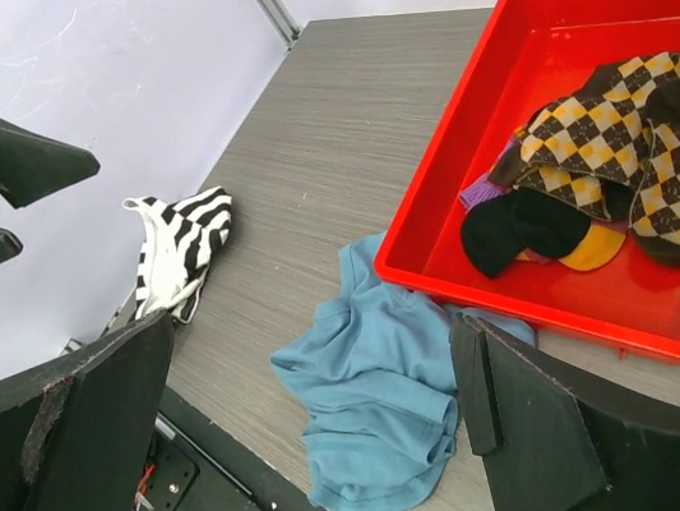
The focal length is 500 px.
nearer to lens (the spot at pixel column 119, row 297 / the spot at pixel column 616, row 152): The spot at pixel column 616, row 152
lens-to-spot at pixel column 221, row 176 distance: 873mm
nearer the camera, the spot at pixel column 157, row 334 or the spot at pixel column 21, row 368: The spot at pixel column 157, row 334
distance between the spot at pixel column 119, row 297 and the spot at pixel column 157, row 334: 854mm
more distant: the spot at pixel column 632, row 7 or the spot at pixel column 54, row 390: The spot at pixel column 632, row 7
